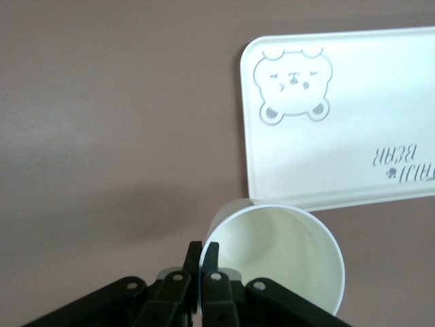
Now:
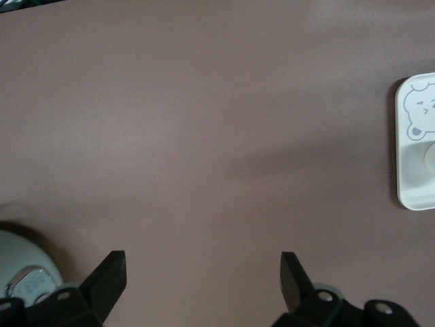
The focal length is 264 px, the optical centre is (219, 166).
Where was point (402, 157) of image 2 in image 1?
[253, 145]
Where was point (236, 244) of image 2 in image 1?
[34, 259]
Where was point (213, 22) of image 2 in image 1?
out of view
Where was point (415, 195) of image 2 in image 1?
[272, 196]
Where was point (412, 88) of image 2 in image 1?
[264, 56]
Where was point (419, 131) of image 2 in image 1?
[275, 113]
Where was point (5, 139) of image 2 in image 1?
out of view
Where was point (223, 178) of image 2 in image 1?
[6, 166]
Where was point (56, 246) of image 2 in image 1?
out of view
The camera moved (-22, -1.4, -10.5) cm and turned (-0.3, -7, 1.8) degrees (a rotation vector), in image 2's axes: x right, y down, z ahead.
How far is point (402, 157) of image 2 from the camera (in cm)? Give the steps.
Match in image 1: (253, 145)
Lens distortion: small
Without the rotation = (253, 145) rotated by (0.3, 7, -1.8) degrees = (286, 141)
Parallax in x = 286 - 402 = -116 px
Pixels from centre = 286 - 219 = 67 px
Depth = (focal length * move right - pixels from centre * move ahead) / parallax = (264 * (-22) - 67 * (-10.5)) / (-116) = (-5808 - (-703.5)) / (-116) = -5104.5 / (-116) = 44.0 cm
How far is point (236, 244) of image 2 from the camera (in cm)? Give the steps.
Match in image 1: (34, 259)
Lens distortion: small
Without the rotation = (34, 259) rotated by (0.3, 7, -1.8) degrees = (81, 256)
Parallax in x = 81 - 236 = -155 px
Pixels from centre = 81 - 219 = -138 px
Depth = (focal length * move right - pixels from centre * move ahead) / parallax = (264 * (-22) - (-138) * (-10.5)) / (-155) = (-5808 - 1449) / (-155) = -7257 / (-155) = 46.8 cm
